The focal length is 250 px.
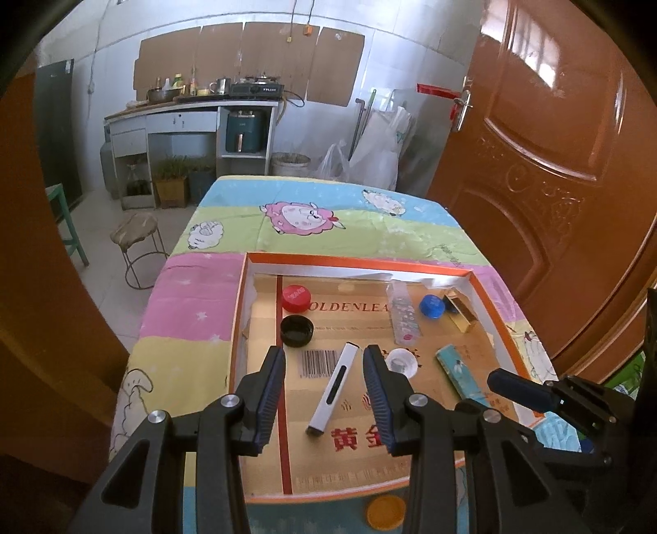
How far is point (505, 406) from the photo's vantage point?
0.204m

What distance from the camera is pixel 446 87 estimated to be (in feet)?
4.323

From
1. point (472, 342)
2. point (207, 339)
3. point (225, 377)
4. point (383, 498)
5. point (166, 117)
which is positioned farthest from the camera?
point (166, 117)

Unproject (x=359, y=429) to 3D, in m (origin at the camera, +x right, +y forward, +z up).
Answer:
(0.027, 0.178, -0.113)

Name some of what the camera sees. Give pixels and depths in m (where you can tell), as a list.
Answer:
- blue cap [431, 305]: 0.274 m
- long white box [334, 388]: 0.174 m
- clear patterned box [405, 314]
- stool [137, 231]: 0.859 m
- white cap [401, 362]: 0.215 m
- shallow orange-rimmed cardboard tray [242, 311]: 0.225 m

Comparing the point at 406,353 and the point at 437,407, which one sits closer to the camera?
the point at 437,407

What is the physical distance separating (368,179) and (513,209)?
2.965 feet

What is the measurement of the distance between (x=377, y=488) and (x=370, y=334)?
148 mm

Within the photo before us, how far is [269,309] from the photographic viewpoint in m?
0.246

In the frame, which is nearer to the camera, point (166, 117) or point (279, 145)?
point (166, 117)

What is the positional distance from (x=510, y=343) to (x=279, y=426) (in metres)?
0.266

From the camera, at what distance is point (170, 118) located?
3.363 feet

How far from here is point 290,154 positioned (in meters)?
1.709

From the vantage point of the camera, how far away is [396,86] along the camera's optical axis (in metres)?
1.464

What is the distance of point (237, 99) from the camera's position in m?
1.061

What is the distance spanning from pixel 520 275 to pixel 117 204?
2.470 m

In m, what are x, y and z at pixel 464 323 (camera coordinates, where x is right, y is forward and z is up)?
(0.160, 0.260, -0.041)

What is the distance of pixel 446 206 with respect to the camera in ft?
2.873
